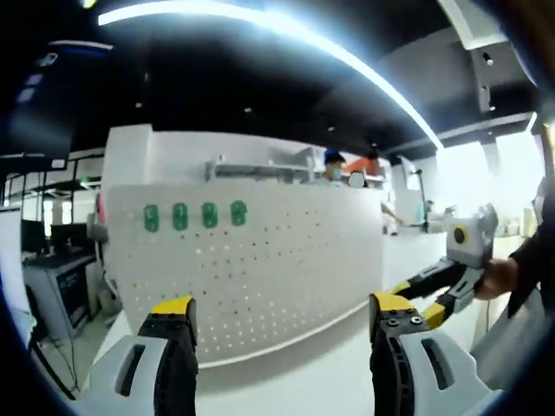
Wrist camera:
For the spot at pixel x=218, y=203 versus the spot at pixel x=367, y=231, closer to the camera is the spot at pixel x=218, y=203.
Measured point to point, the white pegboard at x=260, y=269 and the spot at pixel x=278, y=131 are 3001 millimetres apart.
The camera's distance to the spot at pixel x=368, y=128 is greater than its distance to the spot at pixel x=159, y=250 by 2935 millimetres.
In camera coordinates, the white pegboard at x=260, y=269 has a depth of 337 millimetres.
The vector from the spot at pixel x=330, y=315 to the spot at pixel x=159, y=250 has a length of 427 millimetres.
